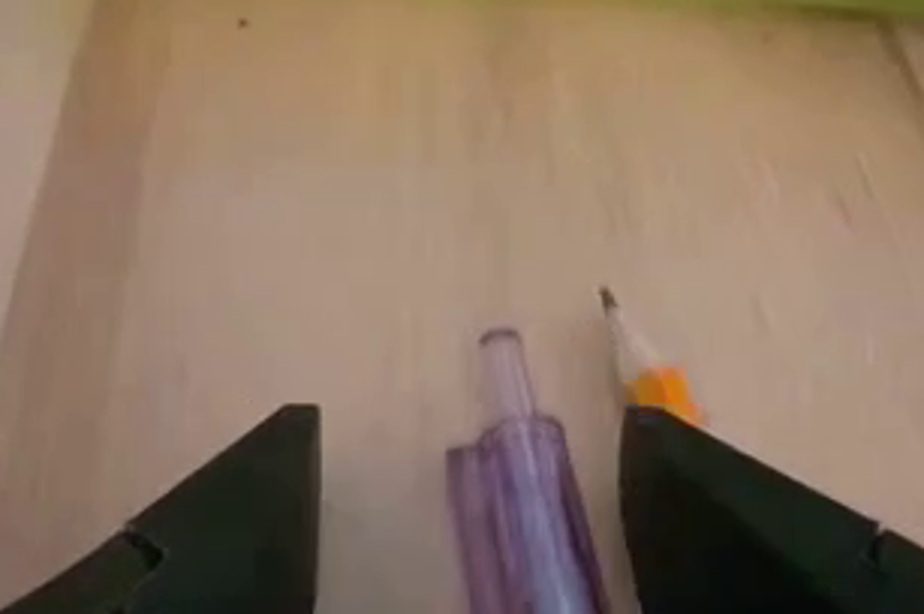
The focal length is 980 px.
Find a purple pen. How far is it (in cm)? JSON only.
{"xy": [546, 573], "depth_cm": 10.6}
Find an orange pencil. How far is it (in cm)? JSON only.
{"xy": [645, 368], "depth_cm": 12.2}
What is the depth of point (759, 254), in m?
0.138
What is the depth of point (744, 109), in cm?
15.5
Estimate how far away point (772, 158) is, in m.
0.149
